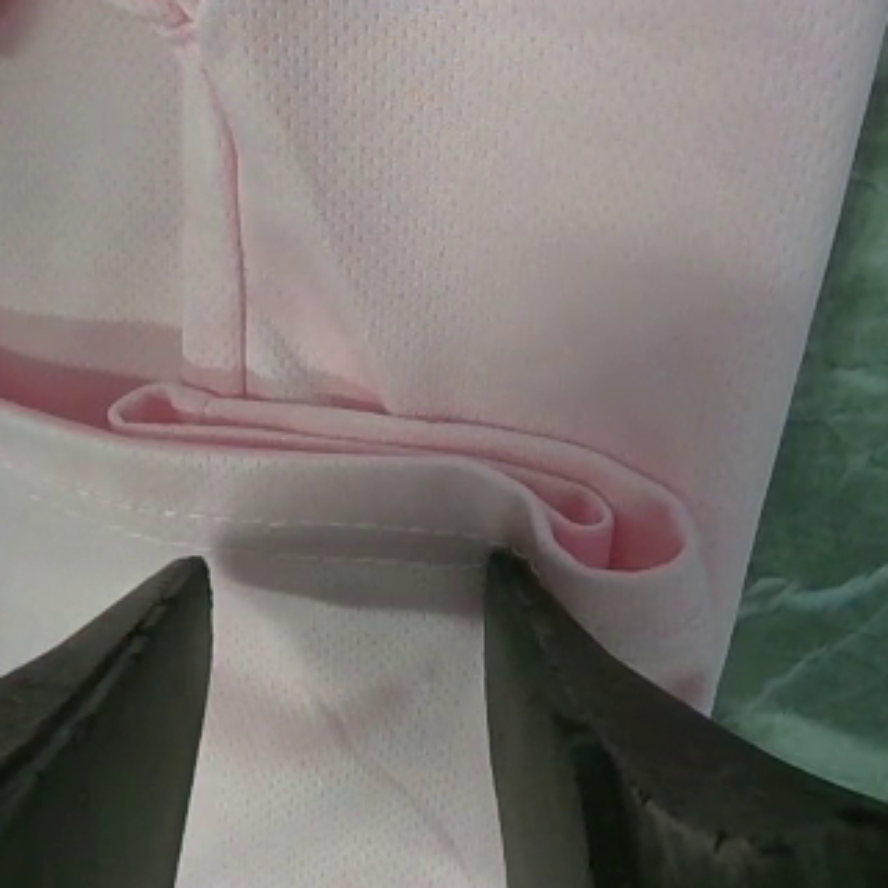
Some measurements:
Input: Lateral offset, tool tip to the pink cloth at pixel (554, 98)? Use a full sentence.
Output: The left/right displacement of the pink cloth at pixel (554, 98) relative to the tool tip is 24 millimeters to the right.
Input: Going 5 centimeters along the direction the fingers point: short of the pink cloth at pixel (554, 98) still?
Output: no
